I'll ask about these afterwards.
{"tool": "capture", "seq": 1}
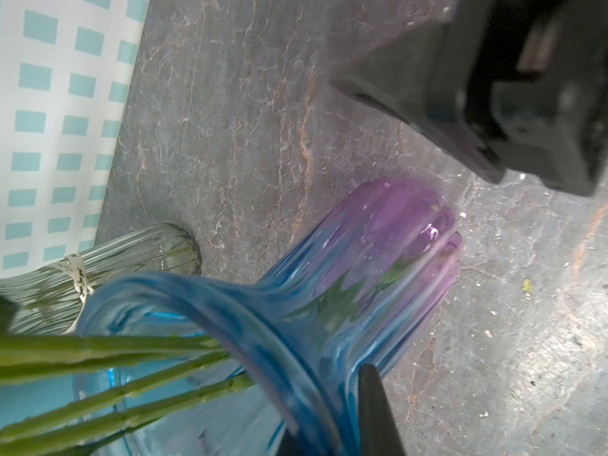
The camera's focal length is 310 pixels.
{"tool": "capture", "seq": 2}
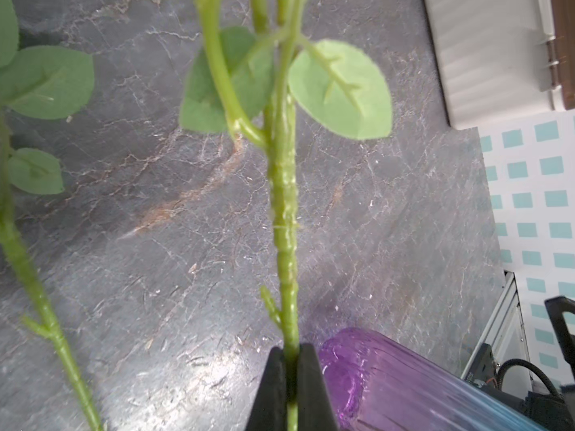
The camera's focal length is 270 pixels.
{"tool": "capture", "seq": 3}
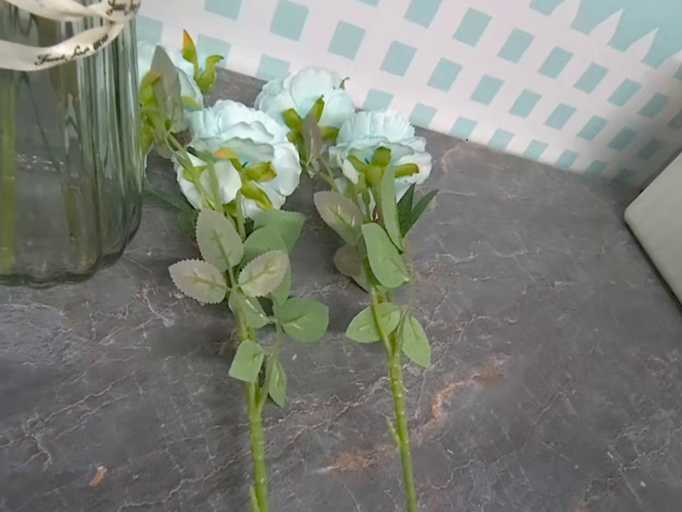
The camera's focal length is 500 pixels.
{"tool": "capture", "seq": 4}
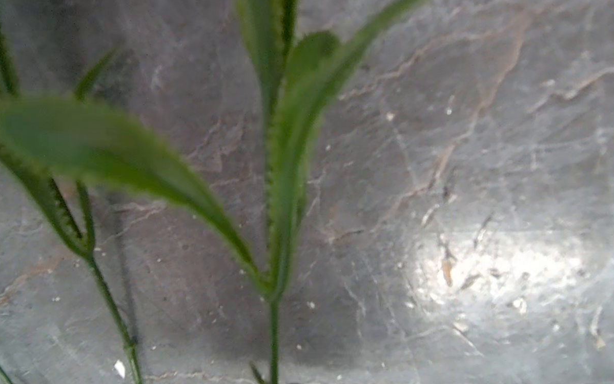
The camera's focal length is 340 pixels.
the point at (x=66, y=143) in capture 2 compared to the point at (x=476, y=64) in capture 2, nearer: The point at (x=66, y=143) in capture 2
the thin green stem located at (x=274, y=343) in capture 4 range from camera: 103 mm
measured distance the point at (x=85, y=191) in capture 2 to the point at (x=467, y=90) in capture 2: 485 mm
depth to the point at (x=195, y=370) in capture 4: 110 mm
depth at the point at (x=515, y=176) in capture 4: 89 mm
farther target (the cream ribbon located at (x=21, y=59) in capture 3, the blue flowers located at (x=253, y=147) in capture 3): The blue flowers
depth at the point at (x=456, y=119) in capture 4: 87 mm
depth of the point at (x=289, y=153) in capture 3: 325 mm
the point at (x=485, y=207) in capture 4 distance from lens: 91 mm
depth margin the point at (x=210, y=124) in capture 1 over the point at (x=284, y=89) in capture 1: 69 mm
